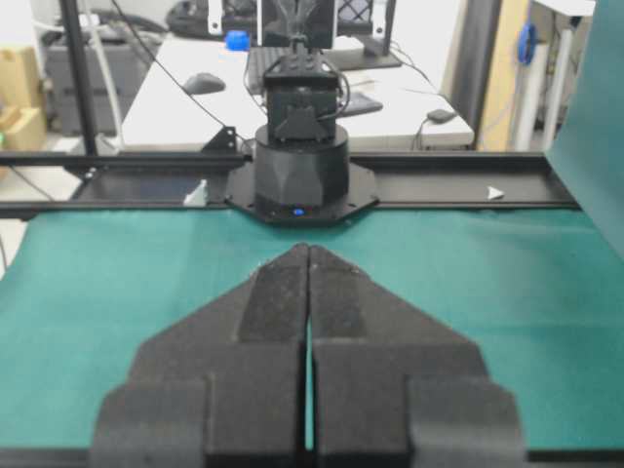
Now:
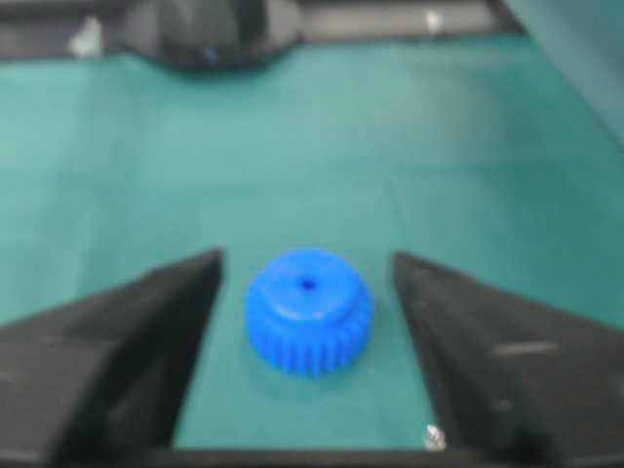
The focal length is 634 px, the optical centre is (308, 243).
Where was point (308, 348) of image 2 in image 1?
out of view
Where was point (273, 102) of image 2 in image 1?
[350, 256]
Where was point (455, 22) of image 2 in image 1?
[515, 197]
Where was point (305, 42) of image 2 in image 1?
[379, 206]
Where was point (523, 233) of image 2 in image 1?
[575, 387]
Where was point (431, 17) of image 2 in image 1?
[492, 191]
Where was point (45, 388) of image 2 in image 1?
on the gripper
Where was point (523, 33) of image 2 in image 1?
[578, 209]
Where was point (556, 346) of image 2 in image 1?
on the gripper
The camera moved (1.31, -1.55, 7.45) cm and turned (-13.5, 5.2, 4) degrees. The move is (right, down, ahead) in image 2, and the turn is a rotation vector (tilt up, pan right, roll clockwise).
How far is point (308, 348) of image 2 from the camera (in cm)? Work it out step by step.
Match in image 1: out of view, so can't triangulate
Depth ≈ 38.0 cm
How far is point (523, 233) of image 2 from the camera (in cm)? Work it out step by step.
Match in image 1: (575, 387)
Lens distortion: small
Corrected for the turn = (575, 387) rotated by (13.5, -5.2, -4) degrees = (508, 217)
Shift in y = 217 - 233 = -16 px
Pixels from centre = 217 - 243 = -26 px
Depth = (focal length · move down - pixels from centre · move ahead) / shift = (634 · (-1.55) - (-26) · 7.45) / (-16) = (-982.7 - (-193.7)) / (-16) = -789 / (-16) = 49.3 cm
